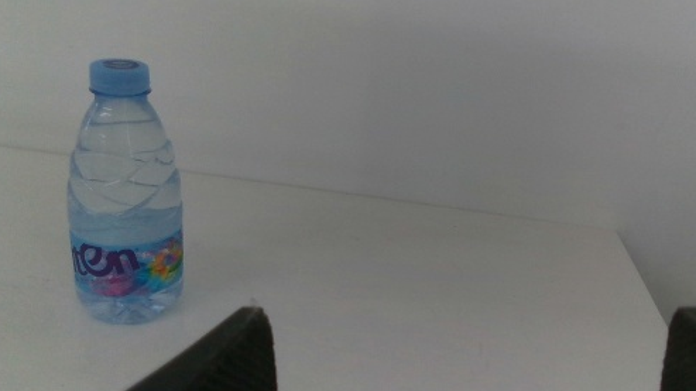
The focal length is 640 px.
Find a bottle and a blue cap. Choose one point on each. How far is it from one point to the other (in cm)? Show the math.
Bottle: at (123, 199), depth ≈ 38.1 cm
Blue cap: at (120, 78), depth ≈ 36.7 cm
Offset in the image plane ≈ 7.0 cm
Depth offset = 38.1 - 36.7 = 1.4 cm
Straight-line distance = √(offset in the image plane² + depth offset²) = √(7.0² + 1.4²) = 7.1 cm
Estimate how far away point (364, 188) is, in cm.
65.6
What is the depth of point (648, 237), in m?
0.68
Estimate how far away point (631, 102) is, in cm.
61.8
